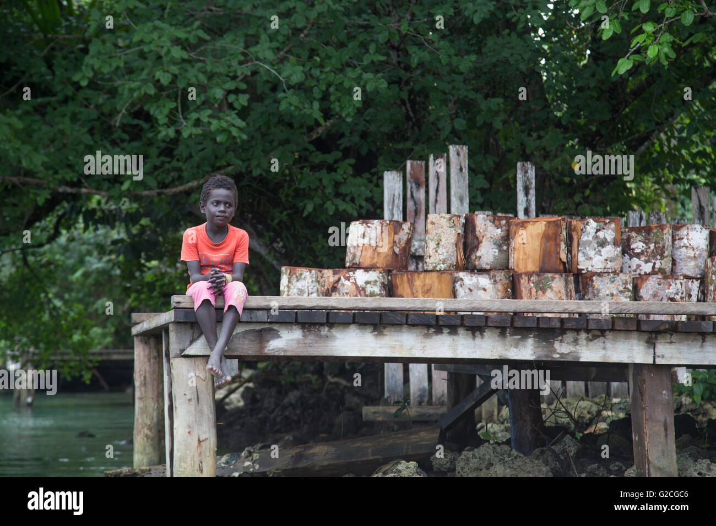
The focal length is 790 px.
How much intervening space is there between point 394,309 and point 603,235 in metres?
1.69

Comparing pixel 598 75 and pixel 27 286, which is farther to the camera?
pixel 27 286

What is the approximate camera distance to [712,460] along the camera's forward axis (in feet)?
22.7

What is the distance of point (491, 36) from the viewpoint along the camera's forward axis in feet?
30.9

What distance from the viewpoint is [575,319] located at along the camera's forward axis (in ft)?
16.6

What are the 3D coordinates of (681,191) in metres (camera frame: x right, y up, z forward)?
(4.76, 1.06, 11.63)

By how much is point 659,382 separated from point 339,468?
138 inches

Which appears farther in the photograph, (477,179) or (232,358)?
(477,179)

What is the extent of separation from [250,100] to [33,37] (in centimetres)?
284

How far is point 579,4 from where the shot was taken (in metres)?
6.93

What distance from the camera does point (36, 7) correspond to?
10633mm

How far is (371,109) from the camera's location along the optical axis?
990cm

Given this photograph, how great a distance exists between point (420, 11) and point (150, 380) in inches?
208

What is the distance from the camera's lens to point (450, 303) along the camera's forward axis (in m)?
4.92

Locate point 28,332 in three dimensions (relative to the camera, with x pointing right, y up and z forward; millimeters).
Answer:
(-5234, -1106, 12555)

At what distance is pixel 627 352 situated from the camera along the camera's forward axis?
5.11 metres

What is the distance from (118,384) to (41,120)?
23.9 meters

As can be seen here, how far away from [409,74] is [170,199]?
3459 millimetres

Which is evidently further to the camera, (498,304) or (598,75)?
(598,75)

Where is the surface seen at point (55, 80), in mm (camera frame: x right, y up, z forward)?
(-3698, 2242, 9680)

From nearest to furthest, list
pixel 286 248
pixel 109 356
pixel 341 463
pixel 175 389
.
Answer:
pixel 175 389 < pixel 341 463 < pixel 286 248 < pixel 109 356

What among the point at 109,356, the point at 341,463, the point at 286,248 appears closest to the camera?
the point at 341,463

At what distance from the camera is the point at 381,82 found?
853 cm
